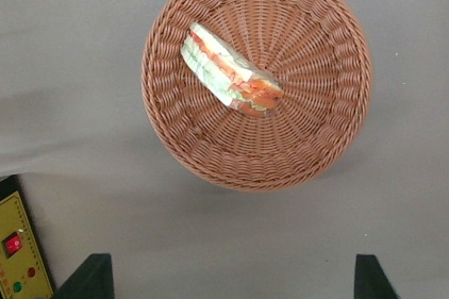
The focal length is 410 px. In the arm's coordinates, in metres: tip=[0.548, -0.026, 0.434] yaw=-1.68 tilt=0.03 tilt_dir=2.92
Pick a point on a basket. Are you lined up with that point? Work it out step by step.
Basket: at (256, 76)
Spot straight below the gripper: (258, 108)
Gap right in the image ≈ 0.001 m
Gap up in the image ≈ 0.051 m
Image right, in the arm's axes = (cos(yaw), sin(yaw)) = (cos(-1.68), sin(-1.68)) = (-0.109, -0.994)
Image up, in the arm's axes = (-sin(yaw), cos(yaw)) = (0.994, -0.109)
Move = gap right · image right + gap up · image up = 0.001 · (-0.109, -0.994) + 0.051 · (0.994, -0.109) = (0.051, -0.007) m
Goal = tip + move = (0.548, -0.026) + (0.051, -0.007) = (0.599, -0.033) m
Distance to move = √(0.051² + (-0.007)²) = 0.051 m
Lined up (within 0.02 m)? 0.051 ≥ 0.02, so no
